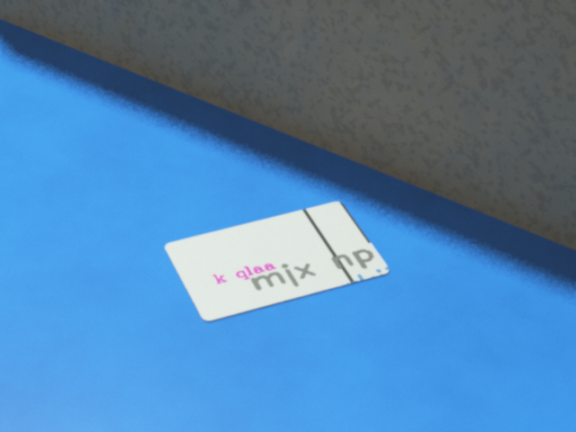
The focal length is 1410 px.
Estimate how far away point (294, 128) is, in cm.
68.8
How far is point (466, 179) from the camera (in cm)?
64.1
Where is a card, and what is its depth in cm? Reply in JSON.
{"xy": [274, 260], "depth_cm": 61.7}
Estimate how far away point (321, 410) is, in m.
0.549
